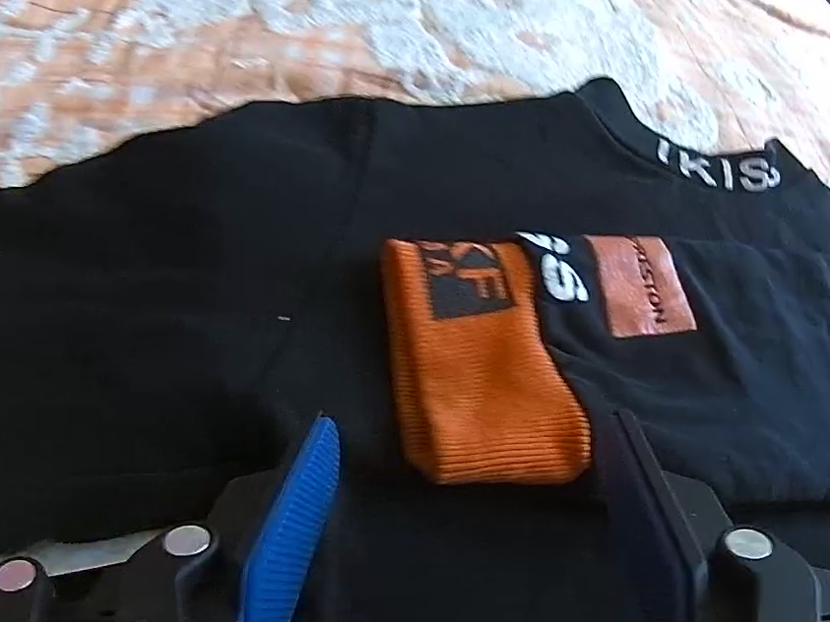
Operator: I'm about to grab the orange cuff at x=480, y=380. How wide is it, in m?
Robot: My estimate is 0.052 metres.
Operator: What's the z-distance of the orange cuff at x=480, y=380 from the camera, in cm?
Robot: It's roughly 18.7 centimetres from the lens.
